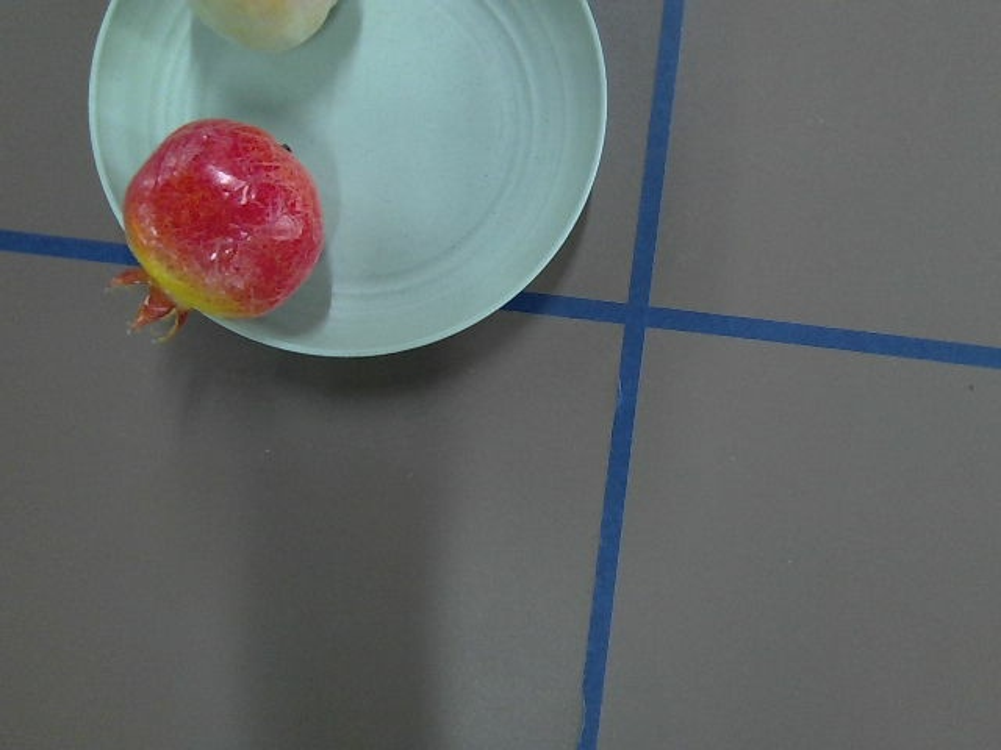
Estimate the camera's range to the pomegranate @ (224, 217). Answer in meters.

Around 0.273 m.

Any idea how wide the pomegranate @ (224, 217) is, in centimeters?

Around 7.5 cm.

